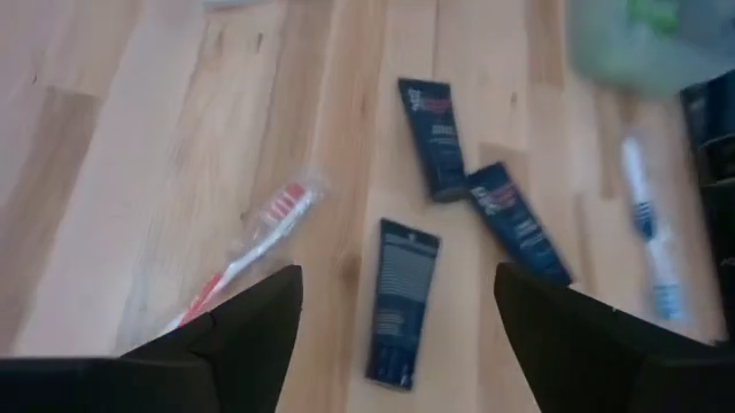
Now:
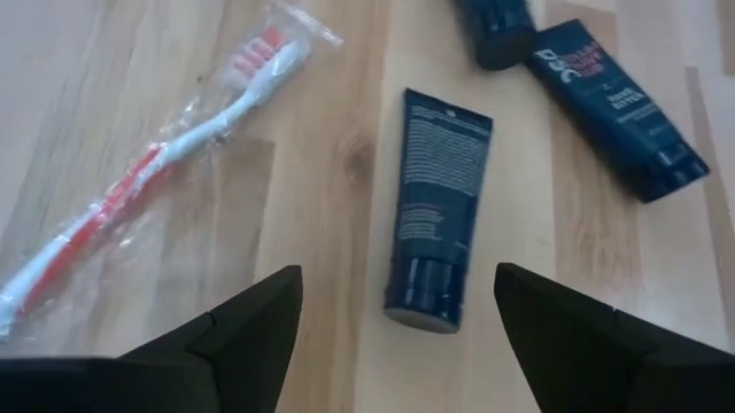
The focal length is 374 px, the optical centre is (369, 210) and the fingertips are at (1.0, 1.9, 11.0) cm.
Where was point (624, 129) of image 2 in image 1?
[523, 252]
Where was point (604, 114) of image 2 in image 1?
[512, 240]
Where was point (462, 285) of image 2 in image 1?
[413, 365]
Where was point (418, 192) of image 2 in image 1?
[388, 301]
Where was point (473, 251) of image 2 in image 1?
[421, 342]
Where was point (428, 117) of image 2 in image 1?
[396, 243]
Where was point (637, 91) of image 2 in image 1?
[534, 222]
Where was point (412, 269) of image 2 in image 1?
[383, 355]
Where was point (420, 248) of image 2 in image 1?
[388, 342]
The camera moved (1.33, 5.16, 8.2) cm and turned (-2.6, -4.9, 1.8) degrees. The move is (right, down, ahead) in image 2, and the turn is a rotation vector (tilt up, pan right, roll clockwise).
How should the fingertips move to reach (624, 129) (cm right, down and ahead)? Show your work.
In image 1: (523, 252)
Lens distortion: small
With the camera's turn undone = (523, 252) rotated by (2.6, 4.9, -1.8) degrees = (562, 231)
Shift in y = 231 - 129 = 102 px
Pixels from centre = 231 - 210 = 21 px
Depth = (focal length * move down - pixels from centre * move ahead) / shift = (374 * 5.16 - 21 * 8.2) / 102 = (1929.84 - 172.2) / 102 = 1757.64 / 102 = 17.2 cm
Right of the camera = (x - centre x) * depth / focal length = (624 - 369) * 17.2 / 374 = 11.7 cm
Down from the camera = (y - centre y) * depth / focal length = (129 - 210) * 17.2 / 374 = -3.7 cm
Offset = (right, down, depth) - fingertips = (11.7, -3.7, 17.2) - (1.0, 1.9, 11.0) = (10.7, -5.6, 6.2) cm
Between the fingers? no
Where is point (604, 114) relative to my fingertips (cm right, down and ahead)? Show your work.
In image 1: (512, 240)
Lens distortion: small
With the camera's turn undone = (512, 240) rotated by (2.6, 4.9, -1.8) degrees = (550, 219)
Shift in y = 219 - 114 = 105 px
Pixels from centre = 219 - 210 = 9 px
Depth = (focal length * move down - pixels from centre * move ahead) / shift = (374 * 5.16 - 9 * 8.2) / 105 = (1929.84 - 73.8) / 105 = 1856.04 / 105 = 17.7 cm
Right of the camera ~ 11.3 cm
Down from the camera ~ -4.6 cm
Offset = (right, down, depth) - fingertips = (11.3, -4.6, 17.7) - (1.0, 1.9, 11.0) = (10.3, -6.5, 6.7) cm
Between the fingers? no
